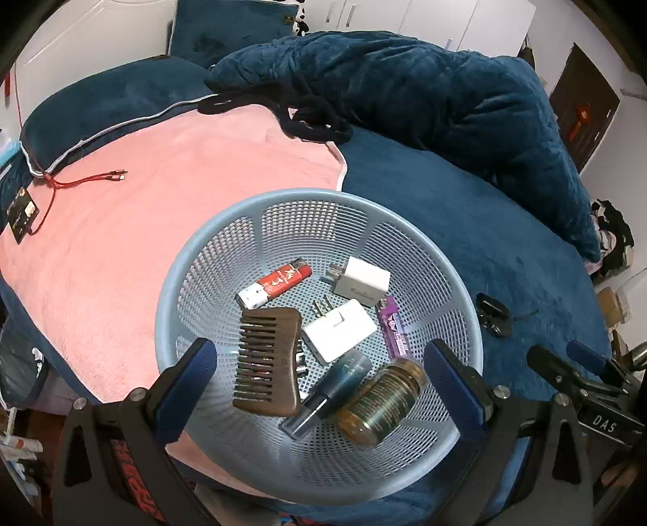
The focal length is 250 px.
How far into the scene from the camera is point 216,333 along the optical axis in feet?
0.634

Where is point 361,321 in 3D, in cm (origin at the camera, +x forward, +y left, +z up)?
(23.0, -3.7, -4.9)

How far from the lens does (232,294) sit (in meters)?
0.223

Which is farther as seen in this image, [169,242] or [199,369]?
[169,242]

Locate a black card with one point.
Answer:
(22, 211)

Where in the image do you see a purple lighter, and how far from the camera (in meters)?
(392, 328), 0.240 meters

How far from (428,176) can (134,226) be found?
58.1 centimetres

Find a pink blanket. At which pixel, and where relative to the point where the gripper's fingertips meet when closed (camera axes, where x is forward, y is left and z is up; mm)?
(162, 202), offset (140, 210, 124)

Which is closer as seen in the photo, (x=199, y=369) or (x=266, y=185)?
(x=199, y=369)

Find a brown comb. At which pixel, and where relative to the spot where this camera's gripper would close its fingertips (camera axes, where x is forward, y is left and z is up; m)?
(269,364), offset (0.053, 0.041, -0.040)

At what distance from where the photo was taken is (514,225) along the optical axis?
20.02 inches

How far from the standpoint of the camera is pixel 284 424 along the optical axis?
0.164m

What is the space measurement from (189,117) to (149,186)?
1.020 ft

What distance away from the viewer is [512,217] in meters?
0.534

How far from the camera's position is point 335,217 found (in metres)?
0.248

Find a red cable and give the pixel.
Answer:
[81, 180]

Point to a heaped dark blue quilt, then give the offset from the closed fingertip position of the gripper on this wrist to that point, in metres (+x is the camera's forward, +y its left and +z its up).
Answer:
(404, 93), offset (0.367, -0.214, 0.490)

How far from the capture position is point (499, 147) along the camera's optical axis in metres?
0.520

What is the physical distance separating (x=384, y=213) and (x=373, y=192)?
182 millimetres

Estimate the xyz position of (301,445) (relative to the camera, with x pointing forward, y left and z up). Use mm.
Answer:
(163, 16, -140)

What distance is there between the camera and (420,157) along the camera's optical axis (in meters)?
0.586

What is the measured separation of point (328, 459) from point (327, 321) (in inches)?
4.81

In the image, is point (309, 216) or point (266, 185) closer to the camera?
point (309, 216)
